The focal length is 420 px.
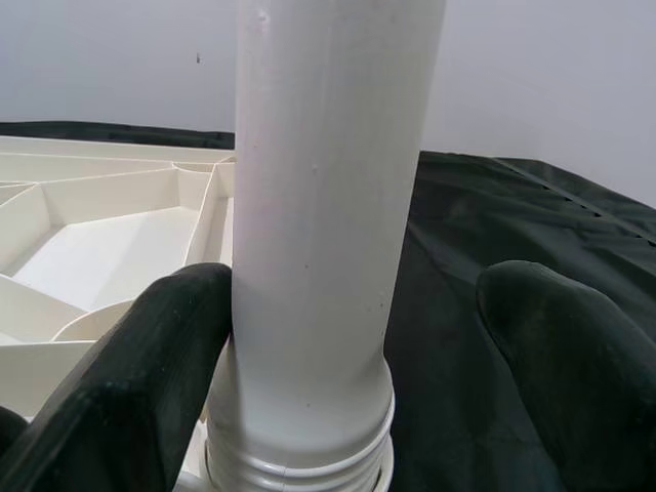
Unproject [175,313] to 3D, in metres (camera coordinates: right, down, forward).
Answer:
(-0.027, 0.013, 0.074)

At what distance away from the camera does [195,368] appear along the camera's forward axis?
76 millimetres

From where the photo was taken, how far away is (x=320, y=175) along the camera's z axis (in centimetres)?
6.8

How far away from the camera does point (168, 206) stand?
32.3 centimetres

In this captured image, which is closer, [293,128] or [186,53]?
[293,128]

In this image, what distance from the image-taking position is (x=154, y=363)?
0.206ft

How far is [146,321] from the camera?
6.9 cm

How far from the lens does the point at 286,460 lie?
0.08m

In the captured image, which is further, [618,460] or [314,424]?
[314,424]

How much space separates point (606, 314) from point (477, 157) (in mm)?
602

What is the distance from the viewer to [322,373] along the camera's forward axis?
0.08 metres

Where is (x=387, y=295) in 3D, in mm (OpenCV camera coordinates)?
(12, 11, 82)

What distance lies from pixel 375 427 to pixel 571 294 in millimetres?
47

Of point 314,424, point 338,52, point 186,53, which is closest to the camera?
point 338,52

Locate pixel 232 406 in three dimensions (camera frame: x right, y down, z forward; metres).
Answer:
(-0.020, 0.036, 0.089)

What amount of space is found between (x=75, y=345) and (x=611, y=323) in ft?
0.45

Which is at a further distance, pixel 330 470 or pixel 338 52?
pixel 330 470

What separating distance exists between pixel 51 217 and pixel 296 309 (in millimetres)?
274

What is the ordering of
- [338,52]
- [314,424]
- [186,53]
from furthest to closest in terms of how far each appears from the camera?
[186,53]
[314,424]
[338,52]

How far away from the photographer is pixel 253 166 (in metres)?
0.07

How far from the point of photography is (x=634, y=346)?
63mm

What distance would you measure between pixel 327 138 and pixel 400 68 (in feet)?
0.05

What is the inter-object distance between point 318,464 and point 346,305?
35mm
